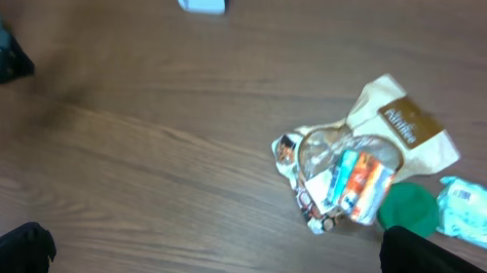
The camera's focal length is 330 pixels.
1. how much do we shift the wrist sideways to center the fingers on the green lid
Right: 8.4 inches
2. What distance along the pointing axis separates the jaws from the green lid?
9.2 inches
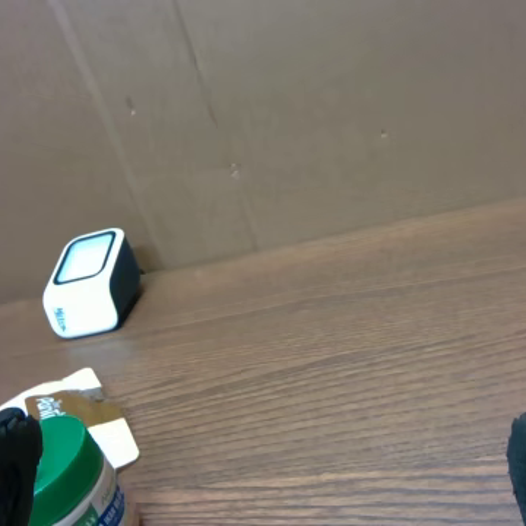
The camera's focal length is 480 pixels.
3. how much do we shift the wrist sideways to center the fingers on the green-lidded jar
Left: 4.4 inches
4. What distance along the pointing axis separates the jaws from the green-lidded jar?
4.2 inches
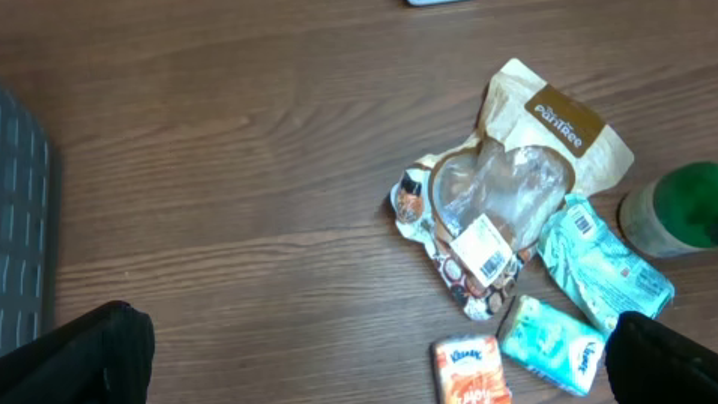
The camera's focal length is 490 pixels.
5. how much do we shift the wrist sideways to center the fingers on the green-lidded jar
Right: 9.1 inches
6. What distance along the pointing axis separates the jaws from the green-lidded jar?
10.0 inches
